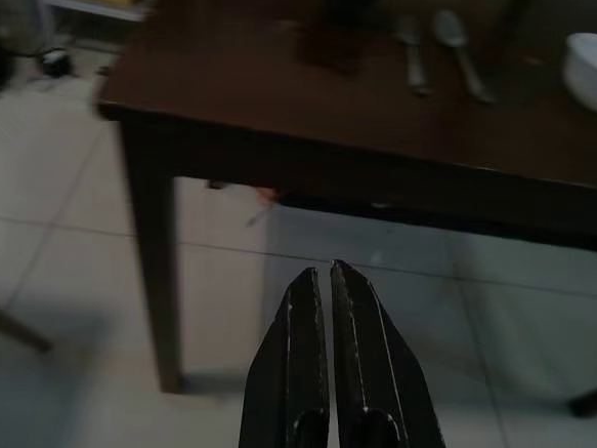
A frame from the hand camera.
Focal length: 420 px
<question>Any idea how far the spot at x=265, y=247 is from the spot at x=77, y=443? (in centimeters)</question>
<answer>57.3</answer>
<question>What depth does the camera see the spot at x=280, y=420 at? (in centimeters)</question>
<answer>6.7</answer>
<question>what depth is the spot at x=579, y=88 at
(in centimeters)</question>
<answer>46.1</answer>
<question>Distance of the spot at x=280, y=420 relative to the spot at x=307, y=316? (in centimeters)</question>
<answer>2.3</answer>
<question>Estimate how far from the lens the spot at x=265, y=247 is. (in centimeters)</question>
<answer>109.0</answer>
